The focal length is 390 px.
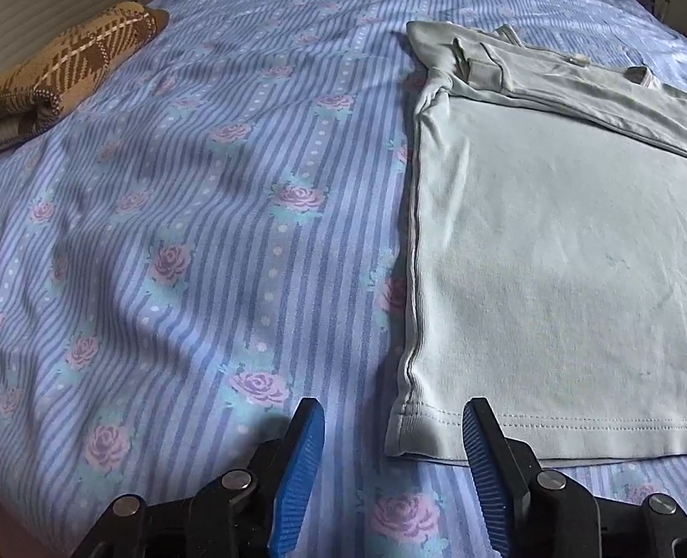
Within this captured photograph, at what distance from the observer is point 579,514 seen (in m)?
0.053

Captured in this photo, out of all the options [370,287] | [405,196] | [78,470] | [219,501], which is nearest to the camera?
[219,501]

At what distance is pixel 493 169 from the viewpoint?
0.625ft

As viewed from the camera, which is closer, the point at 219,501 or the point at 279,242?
the point at 219,501

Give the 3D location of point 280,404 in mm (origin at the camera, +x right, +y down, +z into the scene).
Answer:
(-22, 43, 128)

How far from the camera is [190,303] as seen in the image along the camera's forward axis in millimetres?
152

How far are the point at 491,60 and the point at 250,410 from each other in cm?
28.9

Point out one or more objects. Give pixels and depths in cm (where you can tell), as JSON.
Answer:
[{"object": "folded brown patterned garment", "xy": [55, 71]}, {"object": "pale green T-shirt", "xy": [599, 260], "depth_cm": 15.8}, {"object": "bed", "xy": [177, 235], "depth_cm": 17.1}]

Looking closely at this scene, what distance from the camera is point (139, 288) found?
157mm

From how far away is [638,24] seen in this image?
0.572 m

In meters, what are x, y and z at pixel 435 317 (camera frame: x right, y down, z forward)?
(0.035, 0.014, 0.142)

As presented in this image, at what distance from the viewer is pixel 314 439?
10.0 cm

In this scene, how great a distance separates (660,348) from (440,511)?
12.9 cm

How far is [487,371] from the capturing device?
0.440ft

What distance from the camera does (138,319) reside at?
0.148 meters

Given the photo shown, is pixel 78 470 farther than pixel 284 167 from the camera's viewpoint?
No

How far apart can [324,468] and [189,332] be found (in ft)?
0.242

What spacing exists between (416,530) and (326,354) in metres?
0.070
